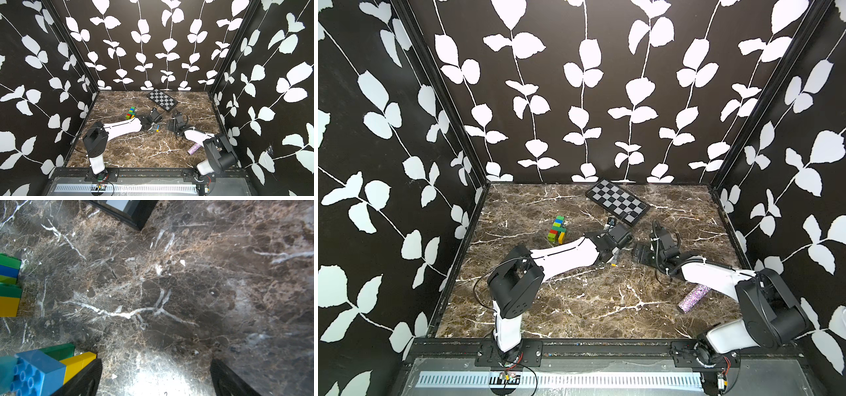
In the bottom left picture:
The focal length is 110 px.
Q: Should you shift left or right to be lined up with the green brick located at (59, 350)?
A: Left, no doubt.
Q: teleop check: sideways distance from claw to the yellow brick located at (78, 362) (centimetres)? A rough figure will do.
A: Approximately 10 centimetres to the left.
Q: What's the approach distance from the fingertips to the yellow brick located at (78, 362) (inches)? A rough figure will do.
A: The yellow brick located at (78, 362): 1 inch.
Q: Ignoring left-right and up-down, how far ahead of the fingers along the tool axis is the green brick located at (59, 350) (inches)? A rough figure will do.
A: Roughly 2 inches ahead of the tips.
